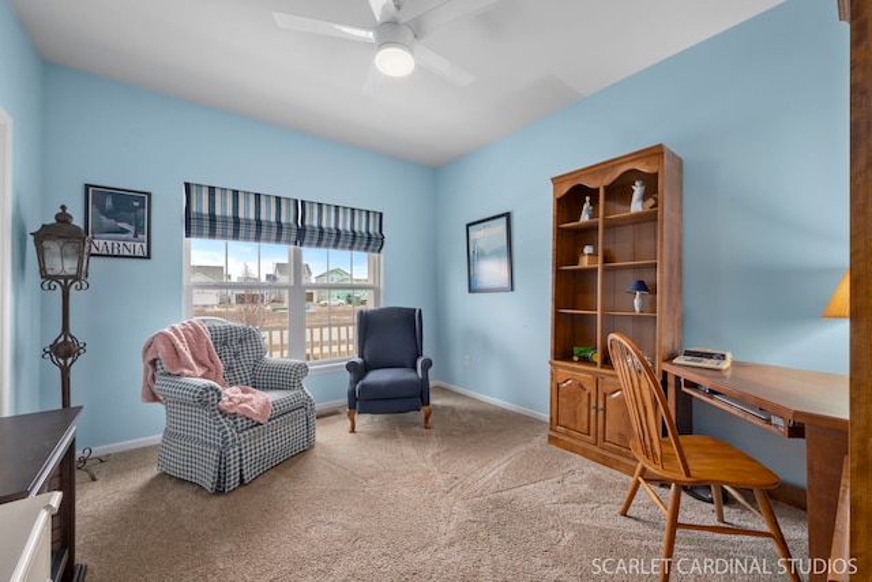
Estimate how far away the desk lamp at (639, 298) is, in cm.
234.8
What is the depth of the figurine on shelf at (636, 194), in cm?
233.6
